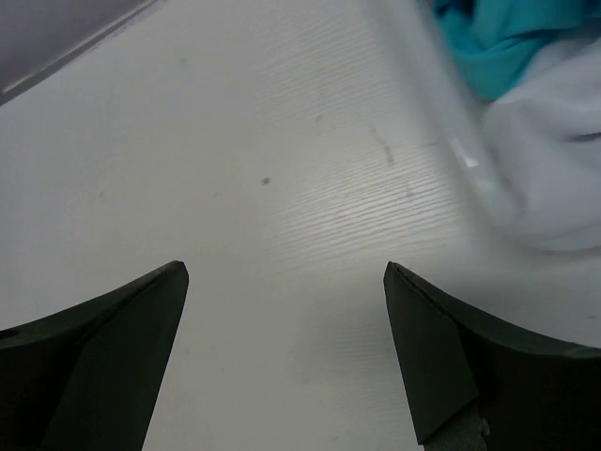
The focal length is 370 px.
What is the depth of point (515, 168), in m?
0.24
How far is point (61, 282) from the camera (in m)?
0.44
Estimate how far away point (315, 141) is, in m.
0.32
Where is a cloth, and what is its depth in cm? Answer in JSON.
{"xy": [541, 129], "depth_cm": 22.2}
